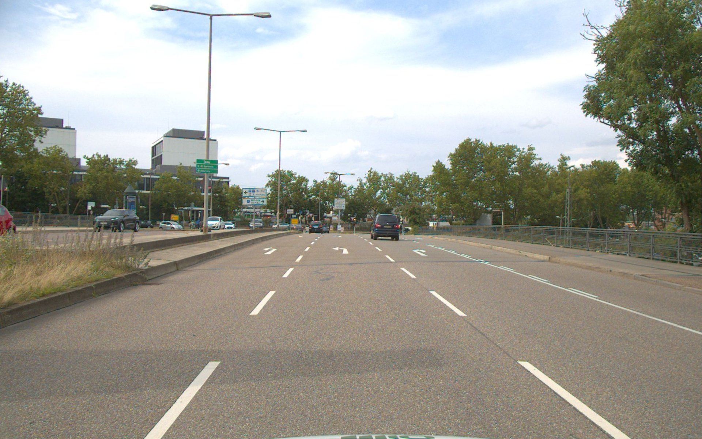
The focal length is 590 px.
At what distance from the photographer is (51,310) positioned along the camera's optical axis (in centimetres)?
933

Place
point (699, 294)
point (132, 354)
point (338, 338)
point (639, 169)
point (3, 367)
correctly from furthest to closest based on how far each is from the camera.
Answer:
1. point (639, 169)
2. point (699, 294)
3. point (338, 338)
4. point (132, 354)
5. point (3, 367)

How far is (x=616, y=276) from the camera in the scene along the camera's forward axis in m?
17.3

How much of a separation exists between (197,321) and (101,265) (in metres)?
4.80

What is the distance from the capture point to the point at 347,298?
1120 cm

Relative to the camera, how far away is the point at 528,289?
1323cm

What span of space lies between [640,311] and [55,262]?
1126cm

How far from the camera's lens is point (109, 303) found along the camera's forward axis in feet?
34.5

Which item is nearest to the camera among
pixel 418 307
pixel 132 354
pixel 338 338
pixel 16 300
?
pixel 132 354

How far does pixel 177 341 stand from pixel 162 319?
71.6 inches

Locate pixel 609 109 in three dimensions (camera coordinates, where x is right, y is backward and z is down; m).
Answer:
(8.06, -18.81, -3.23)

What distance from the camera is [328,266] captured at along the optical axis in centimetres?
1817

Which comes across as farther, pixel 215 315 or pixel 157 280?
pixel 157 280

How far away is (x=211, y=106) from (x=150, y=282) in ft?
52.0

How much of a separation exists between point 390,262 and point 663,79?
9.88m

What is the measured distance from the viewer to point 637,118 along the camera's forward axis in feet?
68.1

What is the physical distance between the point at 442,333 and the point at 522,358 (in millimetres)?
1533

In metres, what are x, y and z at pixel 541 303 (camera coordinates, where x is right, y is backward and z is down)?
(3.50, -11.16, 1.57)

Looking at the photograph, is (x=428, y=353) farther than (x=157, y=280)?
No

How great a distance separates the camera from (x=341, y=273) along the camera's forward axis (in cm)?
1602

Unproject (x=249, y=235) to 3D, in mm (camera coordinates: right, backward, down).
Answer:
(-6445, -35355, 1129)

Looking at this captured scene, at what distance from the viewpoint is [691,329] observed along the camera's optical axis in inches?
350

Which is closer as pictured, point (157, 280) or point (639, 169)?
point (157, 280)
